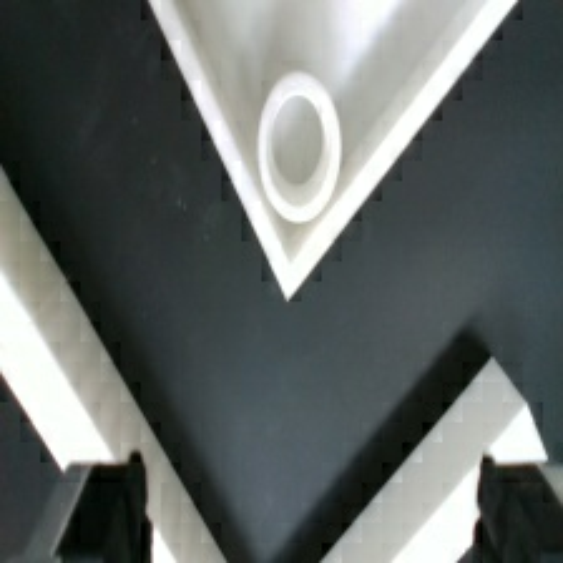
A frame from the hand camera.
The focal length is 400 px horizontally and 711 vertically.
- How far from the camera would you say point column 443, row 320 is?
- 7.8in
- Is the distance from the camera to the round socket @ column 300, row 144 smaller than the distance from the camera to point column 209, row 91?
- no
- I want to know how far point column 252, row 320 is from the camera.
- 7.6in
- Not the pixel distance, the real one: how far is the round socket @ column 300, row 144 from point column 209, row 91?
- 1.9in
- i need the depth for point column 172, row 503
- 7.3in
